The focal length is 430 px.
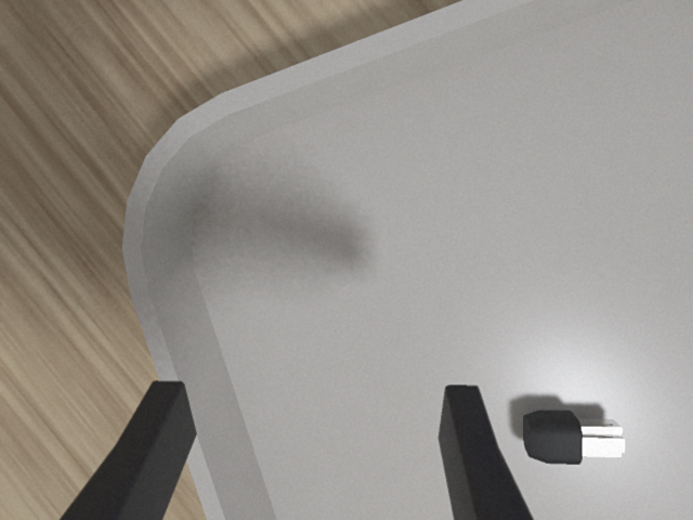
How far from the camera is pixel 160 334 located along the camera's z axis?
0.155 meters

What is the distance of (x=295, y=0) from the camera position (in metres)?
0.173

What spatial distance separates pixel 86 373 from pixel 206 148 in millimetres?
127

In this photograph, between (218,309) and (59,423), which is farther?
(59,423)

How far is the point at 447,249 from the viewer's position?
172 mm

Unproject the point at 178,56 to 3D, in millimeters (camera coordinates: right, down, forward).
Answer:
(-71, -86, 183)

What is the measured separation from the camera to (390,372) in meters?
0.181

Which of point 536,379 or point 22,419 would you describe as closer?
point 536,379

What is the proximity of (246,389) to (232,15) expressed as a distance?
15.8 cm

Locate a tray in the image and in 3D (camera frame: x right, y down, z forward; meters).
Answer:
(432, 262), at (0.035, 0.001, 0.173)

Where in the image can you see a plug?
(570, 437)

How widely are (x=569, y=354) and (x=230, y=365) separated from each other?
141 millimetres

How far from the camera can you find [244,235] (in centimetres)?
18.4

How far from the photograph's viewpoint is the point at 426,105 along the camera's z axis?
0.548ft

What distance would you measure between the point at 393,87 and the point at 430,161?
0.106ft

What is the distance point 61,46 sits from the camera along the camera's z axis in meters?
0.190

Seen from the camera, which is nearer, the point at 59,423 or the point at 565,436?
the point at 565,436

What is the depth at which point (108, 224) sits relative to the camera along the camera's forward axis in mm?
196

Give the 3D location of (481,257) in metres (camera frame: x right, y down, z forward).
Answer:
(0.053, -0.001, 0.170)
